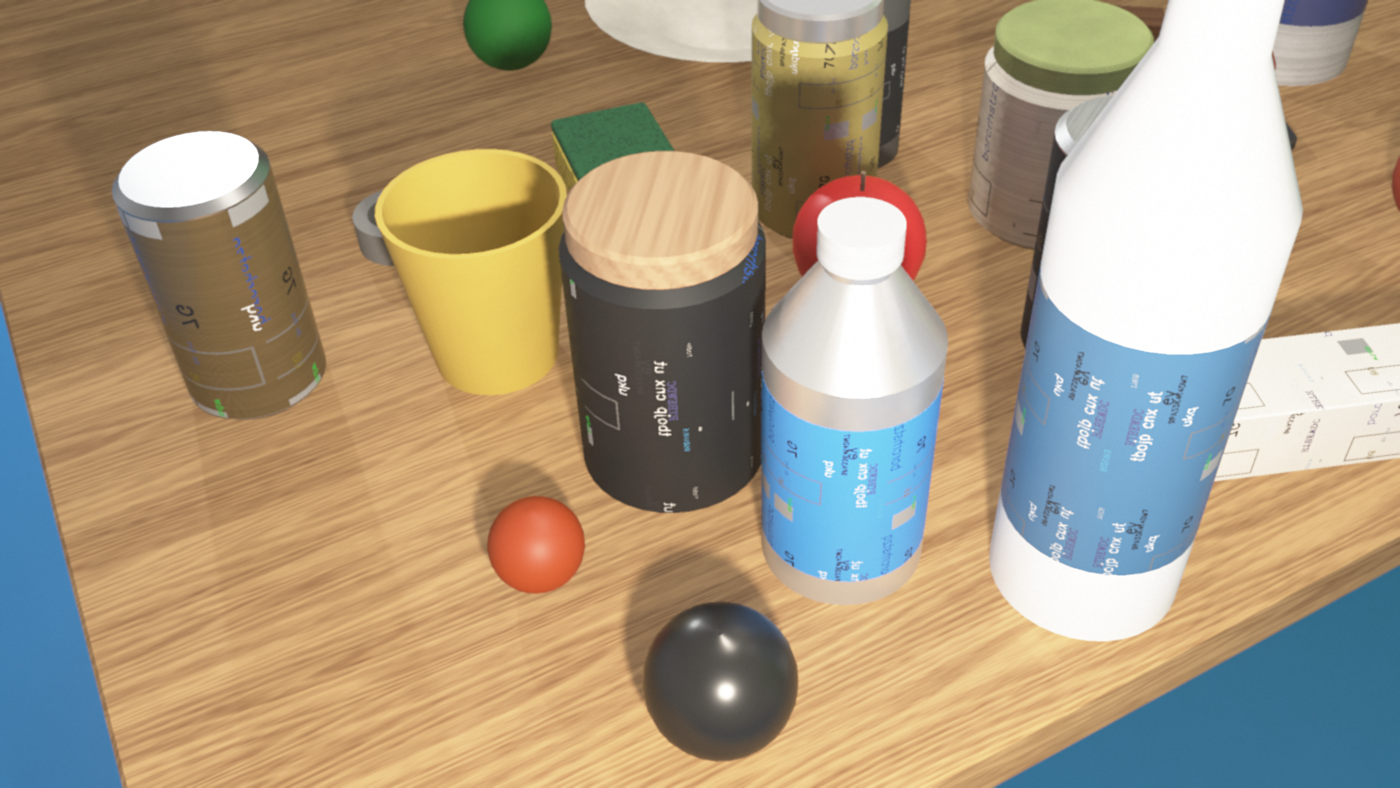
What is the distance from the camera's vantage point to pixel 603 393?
542 millimetres

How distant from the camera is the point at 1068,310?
44.1cm

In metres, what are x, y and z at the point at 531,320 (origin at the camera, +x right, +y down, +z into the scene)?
(-0.078, -0.034, 0.618)

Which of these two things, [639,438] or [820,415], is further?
[639,438]

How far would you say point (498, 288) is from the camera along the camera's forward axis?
59.1 centimetres

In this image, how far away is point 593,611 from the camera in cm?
54.7

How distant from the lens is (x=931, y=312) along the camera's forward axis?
48.4 centimetres

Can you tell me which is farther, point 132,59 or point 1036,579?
point 132,59

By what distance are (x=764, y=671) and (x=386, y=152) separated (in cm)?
47.0

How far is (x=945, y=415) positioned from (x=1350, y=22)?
0.411 m

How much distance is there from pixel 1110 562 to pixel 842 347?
133 millimetres

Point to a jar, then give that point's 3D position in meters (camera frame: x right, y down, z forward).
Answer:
[1033, 95], at (0.164, -0.146, 0.657)

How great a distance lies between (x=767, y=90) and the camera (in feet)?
2.209

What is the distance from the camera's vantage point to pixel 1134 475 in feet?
1.528

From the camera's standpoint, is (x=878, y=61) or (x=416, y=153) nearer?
(x=878, y=61)

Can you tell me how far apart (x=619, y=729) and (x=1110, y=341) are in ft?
0.751

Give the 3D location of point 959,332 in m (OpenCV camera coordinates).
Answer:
(0.130, -0.031, 0.669)

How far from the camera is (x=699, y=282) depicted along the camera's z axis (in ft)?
1.642
